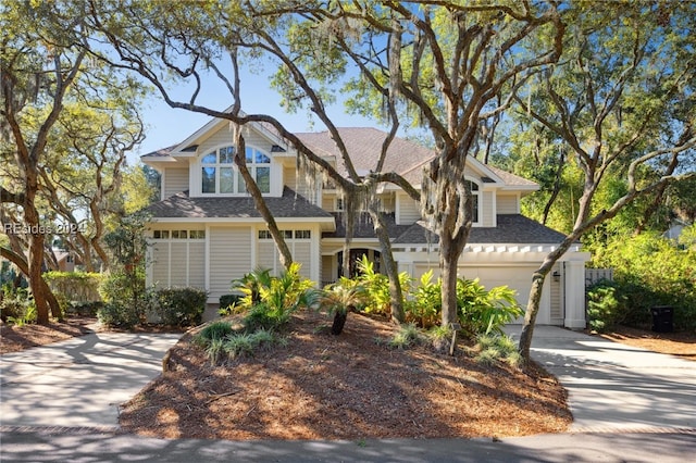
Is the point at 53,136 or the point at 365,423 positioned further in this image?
the point at 53,136

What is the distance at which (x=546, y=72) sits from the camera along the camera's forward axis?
946cm

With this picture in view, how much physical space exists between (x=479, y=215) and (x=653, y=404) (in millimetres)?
9840

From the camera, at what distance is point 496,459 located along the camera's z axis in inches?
167

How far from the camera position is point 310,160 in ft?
29.8

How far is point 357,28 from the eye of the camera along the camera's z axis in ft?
25.3

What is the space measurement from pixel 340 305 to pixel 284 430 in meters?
2.44

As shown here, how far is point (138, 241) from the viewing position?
12.7m

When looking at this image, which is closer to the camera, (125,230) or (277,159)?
(125,230)

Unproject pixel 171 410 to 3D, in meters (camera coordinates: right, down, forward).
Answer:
(-2.18, 2.21, 5.39)

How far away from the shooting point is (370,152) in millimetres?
19812

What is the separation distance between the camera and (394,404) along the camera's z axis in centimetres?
544

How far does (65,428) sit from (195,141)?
463 inches

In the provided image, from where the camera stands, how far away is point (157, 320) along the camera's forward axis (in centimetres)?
1321

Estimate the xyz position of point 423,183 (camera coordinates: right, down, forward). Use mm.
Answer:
(1407, -901, 8141)

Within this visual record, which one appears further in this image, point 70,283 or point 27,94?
point 70,283

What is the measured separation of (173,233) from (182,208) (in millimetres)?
929

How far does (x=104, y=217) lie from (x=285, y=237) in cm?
1584

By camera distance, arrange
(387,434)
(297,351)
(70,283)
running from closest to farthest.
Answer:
1. (387,434)
2. (297,351)
3. (70,283)

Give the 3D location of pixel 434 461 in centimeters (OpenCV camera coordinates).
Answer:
(83, 221, 420)

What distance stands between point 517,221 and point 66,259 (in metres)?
45.3

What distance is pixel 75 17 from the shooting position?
9266mm

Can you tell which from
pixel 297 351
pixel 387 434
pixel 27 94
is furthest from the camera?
pixel 27 94
